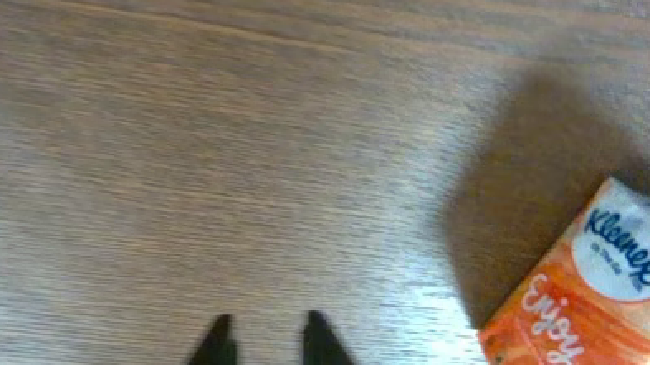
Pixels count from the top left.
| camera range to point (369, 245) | 187 mm. |
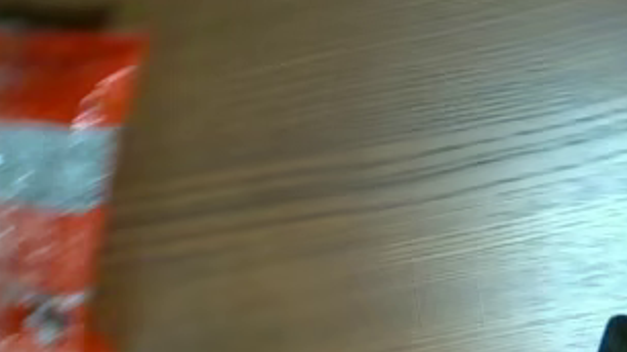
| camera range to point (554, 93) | 256 mm. |
